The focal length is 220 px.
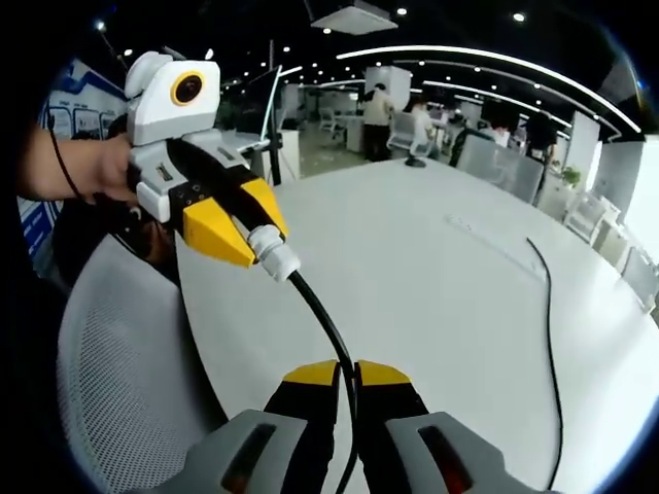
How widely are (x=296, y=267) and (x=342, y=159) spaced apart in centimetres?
375.5

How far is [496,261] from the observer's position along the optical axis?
378mm

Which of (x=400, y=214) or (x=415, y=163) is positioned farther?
(x=415, y=163)

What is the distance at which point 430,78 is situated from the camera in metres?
3.776

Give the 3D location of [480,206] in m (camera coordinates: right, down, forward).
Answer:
(0.461, -0.162, 0.594)

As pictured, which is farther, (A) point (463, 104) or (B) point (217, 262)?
(A) point (463, 104)

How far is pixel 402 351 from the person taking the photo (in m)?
0.242

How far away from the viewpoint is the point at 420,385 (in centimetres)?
20.5

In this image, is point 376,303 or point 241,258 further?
point 376,303

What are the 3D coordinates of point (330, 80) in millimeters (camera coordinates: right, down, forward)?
(-258, -4730, 4483)

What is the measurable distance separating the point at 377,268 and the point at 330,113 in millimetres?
4806

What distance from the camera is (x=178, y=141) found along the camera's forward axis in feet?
0.396

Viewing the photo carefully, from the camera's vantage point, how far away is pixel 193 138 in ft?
0.421

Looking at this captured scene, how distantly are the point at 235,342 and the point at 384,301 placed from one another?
21.5 centimetres

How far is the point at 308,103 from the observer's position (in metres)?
4.397

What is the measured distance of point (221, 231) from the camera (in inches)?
4.04

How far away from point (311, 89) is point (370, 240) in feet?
18.624
